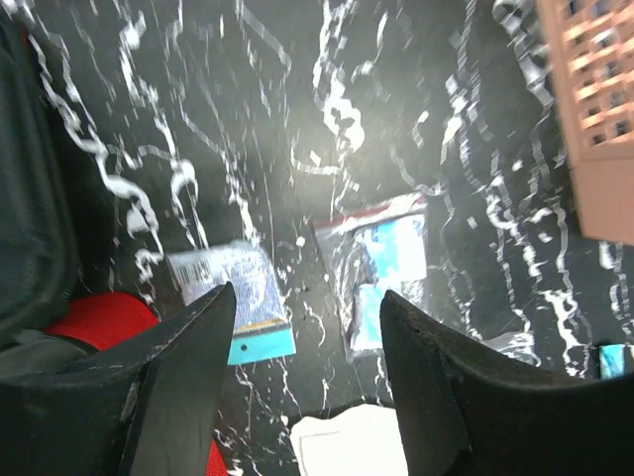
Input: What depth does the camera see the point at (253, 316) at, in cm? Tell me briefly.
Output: The depth of the point at (253, 316) is 29.9cm.
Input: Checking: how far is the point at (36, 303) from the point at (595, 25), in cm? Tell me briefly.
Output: The Euclidean distance from the point at (36, 303) to the point at (595, 25) measures 38.8cm.
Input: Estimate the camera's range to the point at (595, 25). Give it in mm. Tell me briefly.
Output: The depth of the point at (595, 25) is 262mm.
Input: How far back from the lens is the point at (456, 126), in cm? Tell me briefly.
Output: From where the picture was taken, the point at (456, 126) is about 30.7cm away.
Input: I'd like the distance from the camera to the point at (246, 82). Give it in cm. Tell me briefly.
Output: In this image, the depth of the point at (246, 82) is roughly 28.3cm.
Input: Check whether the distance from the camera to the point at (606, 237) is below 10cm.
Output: no
